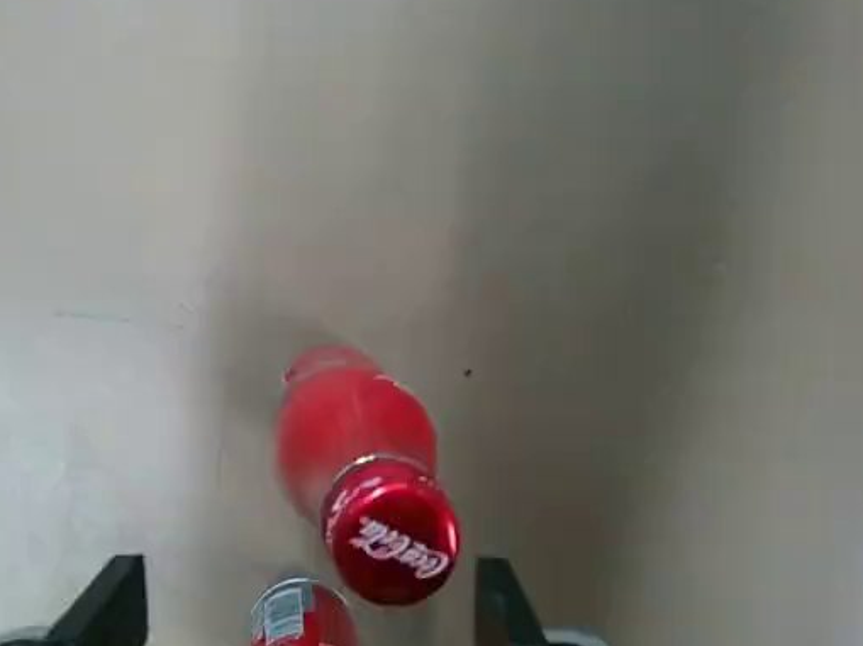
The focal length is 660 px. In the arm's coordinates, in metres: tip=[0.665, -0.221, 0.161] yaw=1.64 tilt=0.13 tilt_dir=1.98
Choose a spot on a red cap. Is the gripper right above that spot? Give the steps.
Red cap: pixel (389, 519)
Where the gripper would land: (295, 442)
Error right in the image ≈ 0.015 m
Error up in the image ≈ 0.020 m (measured parallel to the ground, though from here the point appears below the landing spot)
Image right, in the arm's axes = (cos(yaw), sin(yaw)) = (cos(1.64), sin(1.64)) = (-0.069, 0.998)
Image up, in the arm's axes = (-sin(yaw), cos(yaw)) = (-0.998, -0.069)
Move = error right * image right + error up * image up = 0.015 * (-0.069, 0.998) + 0.020 * (-0.998, -0.069) = (-0.021, 0.014) m
New position = tip + move = (0.665, -0.221) + (-0.021, 0.014) = (0.644, -0.207) m
Length of the move = sqrt((-0.021)^2 + 0.014^2) = 0.025 m
Lined up (within 0.02 m)? 0.025 >= 0.02, so no
